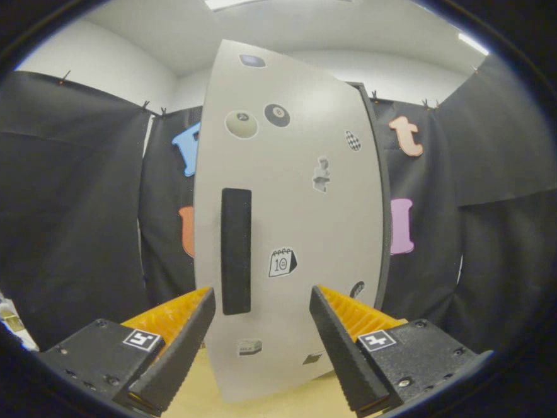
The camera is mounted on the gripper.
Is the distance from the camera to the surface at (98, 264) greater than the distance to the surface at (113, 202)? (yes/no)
No.
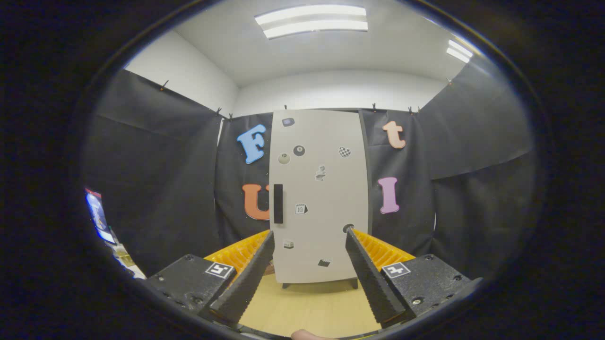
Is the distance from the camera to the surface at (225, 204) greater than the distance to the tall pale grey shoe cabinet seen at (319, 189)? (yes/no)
Yes.
